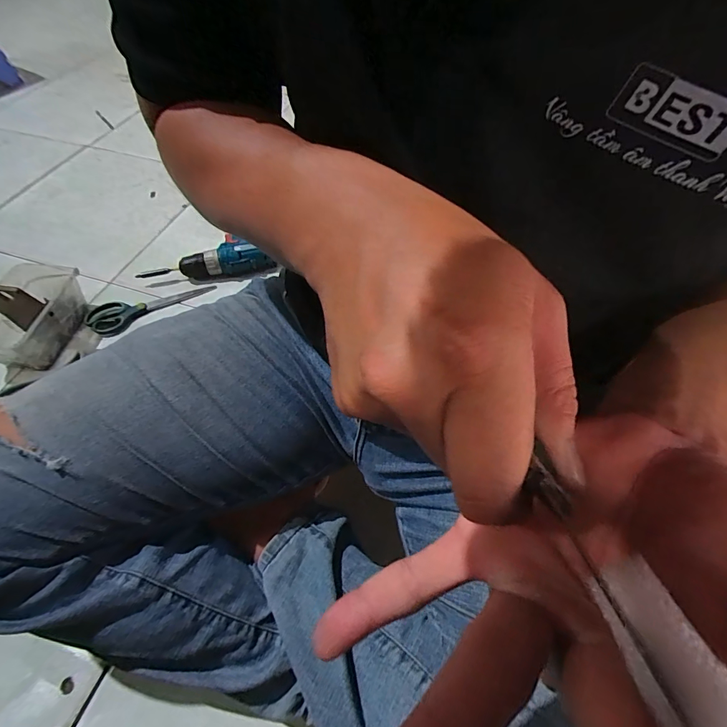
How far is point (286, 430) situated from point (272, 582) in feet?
0.489

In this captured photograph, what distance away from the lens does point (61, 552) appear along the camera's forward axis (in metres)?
0.318

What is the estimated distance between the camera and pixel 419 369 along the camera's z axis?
0.114 meters

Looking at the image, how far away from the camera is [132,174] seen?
999mm

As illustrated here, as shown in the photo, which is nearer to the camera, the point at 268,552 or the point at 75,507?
the point at 75,507

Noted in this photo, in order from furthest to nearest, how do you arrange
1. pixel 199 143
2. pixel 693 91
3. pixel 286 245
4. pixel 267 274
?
pixel 267 274
pixel 199 143
pixel 286 245
pixel 693 91

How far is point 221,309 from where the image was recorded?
1.290 ft

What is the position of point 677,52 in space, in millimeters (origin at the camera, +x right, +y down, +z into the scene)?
(278, -275, 359)

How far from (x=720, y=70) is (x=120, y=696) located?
0.823 meters

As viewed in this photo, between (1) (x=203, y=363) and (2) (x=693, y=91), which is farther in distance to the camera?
(1) (x=203, y=363)

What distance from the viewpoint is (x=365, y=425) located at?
0.343m

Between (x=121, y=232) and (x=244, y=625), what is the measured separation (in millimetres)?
830

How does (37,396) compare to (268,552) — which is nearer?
(37,396)

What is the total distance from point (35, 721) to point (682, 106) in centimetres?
70.3

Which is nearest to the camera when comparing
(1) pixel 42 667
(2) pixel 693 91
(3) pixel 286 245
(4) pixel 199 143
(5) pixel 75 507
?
(2) pixel 693 91

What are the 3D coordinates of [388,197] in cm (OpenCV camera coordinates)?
(1.0, -6.6, 16.1)

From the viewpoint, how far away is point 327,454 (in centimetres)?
39.2

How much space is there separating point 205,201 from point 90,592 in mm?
320

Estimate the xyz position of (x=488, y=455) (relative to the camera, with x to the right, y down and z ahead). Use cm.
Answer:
(3.3, 2.5, 10.8)

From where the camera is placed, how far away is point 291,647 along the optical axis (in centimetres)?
35.7

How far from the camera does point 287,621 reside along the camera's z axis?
0.367 metres

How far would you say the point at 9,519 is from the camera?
30.4cm

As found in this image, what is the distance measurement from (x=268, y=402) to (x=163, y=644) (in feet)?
0.716
